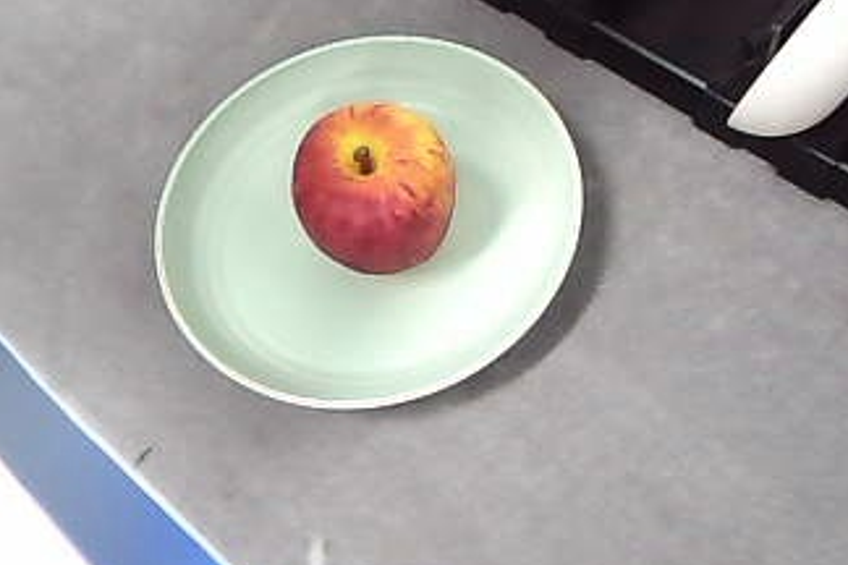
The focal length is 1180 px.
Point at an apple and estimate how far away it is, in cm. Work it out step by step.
Position in the image: (375, 163)
Edges: (374, 103), (374, 273)
Span in pixels = 273 - 103 = 170 px
Physical span ≈ 7.4 cm
Depth = focal length · physical span / span in pixels = 1180 · 7.4 / 170 = 51.4 cm
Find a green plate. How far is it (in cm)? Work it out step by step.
Position in the image: (304, 328)
Edges: (158, 222), (579, 222)
Span in pixels = 579 - 158 = 421 px
Physical span ≈ 19.7 cm
Depth = focal length · physical span / span in pixels = 1180 · 19.7 / 421 = 55.2 cm
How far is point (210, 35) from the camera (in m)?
0.640
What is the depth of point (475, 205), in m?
0.560
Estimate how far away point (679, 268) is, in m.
0.526
